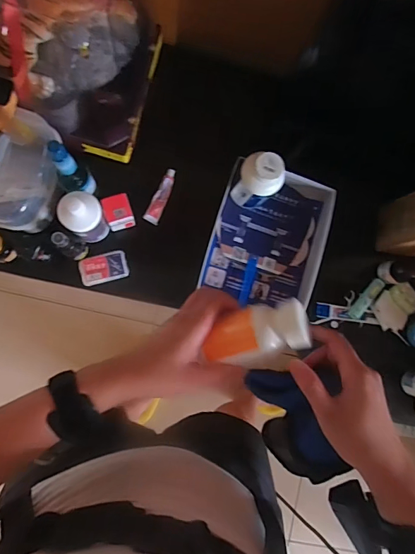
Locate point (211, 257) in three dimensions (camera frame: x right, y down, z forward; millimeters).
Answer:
(7, -37, 755)

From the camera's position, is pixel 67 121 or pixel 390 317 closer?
pixel 67 121

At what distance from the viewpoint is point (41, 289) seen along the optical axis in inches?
51.50

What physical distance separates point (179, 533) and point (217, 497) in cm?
6.3

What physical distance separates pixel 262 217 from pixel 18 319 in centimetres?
92.2

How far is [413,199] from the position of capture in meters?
0.683

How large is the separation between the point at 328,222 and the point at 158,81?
444 mm

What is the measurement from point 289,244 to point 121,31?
45.6cm

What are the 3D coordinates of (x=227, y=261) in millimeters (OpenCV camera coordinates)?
(38, -30, 751)

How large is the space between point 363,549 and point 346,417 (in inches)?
5.07

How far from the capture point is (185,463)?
1.312ft

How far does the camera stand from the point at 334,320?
2.520 ft

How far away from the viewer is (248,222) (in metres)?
0.760

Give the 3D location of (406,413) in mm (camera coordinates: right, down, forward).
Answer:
(405, 276, 806)

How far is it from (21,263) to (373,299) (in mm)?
649

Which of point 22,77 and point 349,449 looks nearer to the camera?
point 349,449

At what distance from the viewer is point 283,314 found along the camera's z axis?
1.169 feet

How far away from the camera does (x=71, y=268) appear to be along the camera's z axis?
2.417ft

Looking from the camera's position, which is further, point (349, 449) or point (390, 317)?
point (390, 317)

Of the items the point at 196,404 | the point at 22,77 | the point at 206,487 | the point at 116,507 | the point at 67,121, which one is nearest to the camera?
the point at 116,507

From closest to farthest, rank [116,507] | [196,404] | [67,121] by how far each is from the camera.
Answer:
[116,507] < [67,121] < [196,404]

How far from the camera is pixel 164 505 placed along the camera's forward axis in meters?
0.330

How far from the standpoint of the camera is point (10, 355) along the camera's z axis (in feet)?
4.187
